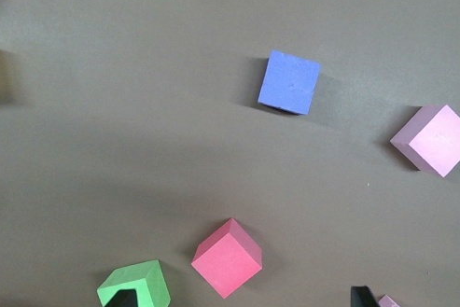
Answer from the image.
If the green block at pixel (143, 277) is struck on the side facing away from the pink block at pixel (228, 257), which way does it get knocked from the camera's view, left or right? right
Turn this photo 90° to the right: does the green block at pixel (143, 277) end up below or above the pink block at pixel (228, 257)? above
